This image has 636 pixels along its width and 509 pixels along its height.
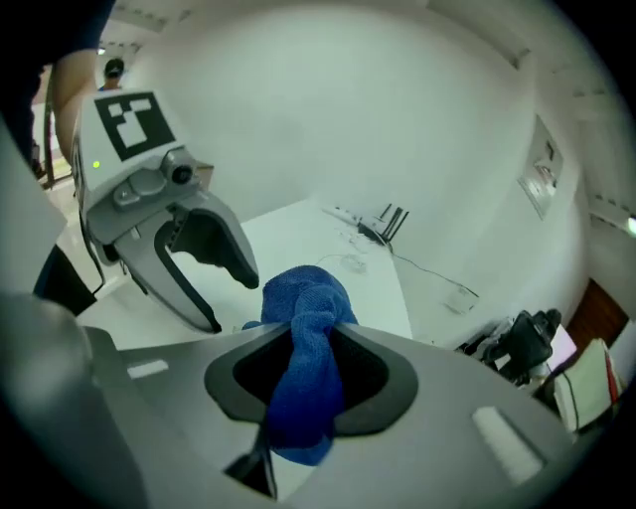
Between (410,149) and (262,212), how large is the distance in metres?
1.126

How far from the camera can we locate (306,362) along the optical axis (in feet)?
0.223

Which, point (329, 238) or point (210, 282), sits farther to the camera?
point (329, 238)

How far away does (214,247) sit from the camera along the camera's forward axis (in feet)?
0.471

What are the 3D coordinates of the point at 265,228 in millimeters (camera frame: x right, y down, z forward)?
(-166, -71, 492)

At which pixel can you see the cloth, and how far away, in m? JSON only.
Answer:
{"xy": [304, 297], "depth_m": 0.102}

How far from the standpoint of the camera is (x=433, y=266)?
830 millimetres

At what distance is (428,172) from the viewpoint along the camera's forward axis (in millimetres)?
737

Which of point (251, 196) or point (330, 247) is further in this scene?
point (251, 196)

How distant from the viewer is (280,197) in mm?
1067

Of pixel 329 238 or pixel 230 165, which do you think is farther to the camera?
pixel 230 165

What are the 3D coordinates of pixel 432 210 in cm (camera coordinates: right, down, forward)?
(75.5, -25.0, 80.7)

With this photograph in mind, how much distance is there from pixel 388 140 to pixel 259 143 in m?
0.870

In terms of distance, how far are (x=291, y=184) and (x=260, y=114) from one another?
1.896 feet

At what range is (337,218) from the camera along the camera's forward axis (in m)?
0.877

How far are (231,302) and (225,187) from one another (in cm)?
126.9

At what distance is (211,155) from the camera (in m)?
1.044

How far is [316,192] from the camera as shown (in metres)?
0.990
